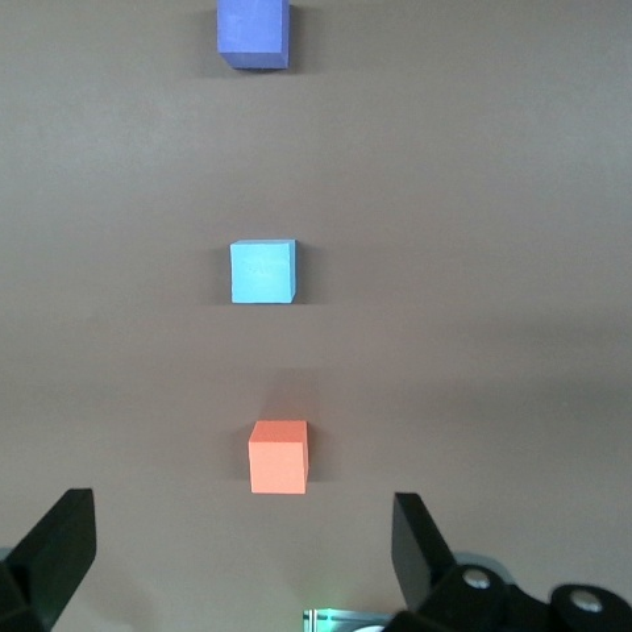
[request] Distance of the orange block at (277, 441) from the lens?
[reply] about 56.2 cm
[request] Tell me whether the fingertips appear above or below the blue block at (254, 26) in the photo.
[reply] below
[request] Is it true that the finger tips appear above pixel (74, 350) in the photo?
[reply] no
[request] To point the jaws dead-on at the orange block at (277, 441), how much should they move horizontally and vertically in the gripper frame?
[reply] 0.9 cm right and 12.2 cm down
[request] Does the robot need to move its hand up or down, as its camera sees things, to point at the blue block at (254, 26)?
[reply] up
